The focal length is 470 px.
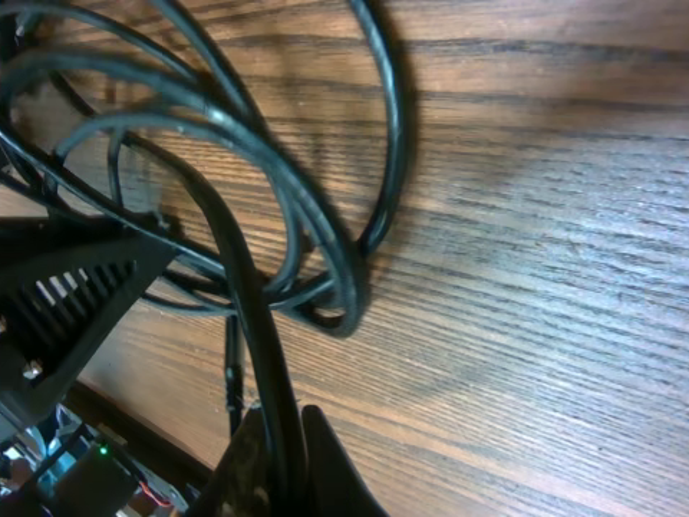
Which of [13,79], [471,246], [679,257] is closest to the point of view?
[679,257]

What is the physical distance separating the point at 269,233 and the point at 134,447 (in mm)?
369

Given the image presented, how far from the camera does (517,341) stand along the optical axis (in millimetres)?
123

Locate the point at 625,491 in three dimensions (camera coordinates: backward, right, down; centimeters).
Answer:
(-13.6, 7.7, 6.4)

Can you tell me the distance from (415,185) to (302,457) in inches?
2.61

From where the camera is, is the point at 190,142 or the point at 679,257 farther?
the point at 190,142

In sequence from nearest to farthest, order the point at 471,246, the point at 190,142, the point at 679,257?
1. the point at 679,257
2. the point at 471,246
3. the point at 190,142

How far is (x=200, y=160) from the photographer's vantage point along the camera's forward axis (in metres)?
0.146

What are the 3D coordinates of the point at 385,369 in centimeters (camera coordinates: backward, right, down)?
(-16.2, 1.4, 3.8)

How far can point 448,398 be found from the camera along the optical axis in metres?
0.153

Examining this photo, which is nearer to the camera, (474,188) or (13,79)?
(474,188)

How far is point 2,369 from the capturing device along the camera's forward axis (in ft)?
0.451

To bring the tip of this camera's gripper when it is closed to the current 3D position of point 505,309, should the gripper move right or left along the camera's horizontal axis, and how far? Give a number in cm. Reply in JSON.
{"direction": "right", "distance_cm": 4.9}

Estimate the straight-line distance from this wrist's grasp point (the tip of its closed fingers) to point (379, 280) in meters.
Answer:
0.054

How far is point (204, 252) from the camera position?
0.556 ft

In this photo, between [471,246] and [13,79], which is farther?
[13,79]

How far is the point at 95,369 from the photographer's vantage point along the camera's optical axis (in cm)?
40.8

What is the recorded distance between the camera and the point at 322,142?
0.382ft

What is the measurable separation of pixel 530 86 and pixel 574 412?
87mm

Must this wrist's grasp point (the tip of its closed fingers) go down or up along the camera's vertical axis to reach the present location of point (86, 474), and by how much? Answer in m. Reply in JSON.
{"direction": "down", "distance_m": 0.168}

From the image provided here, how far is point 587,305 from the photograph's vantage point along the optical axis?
0.350ft

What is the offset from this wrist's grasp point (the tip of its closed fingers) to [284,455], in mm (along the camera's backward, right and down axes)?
(26, 1, -5)

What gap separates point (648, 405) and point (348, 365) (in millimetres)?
90

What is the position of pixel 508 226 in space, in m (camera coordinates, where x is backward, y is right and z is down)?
(-0.104, 0.035, -0.007)

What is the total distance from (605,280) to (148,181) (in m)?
0.148

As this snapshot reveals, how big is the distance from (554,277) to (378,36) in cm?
6.3

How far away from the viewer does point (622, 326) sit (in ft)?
0.346
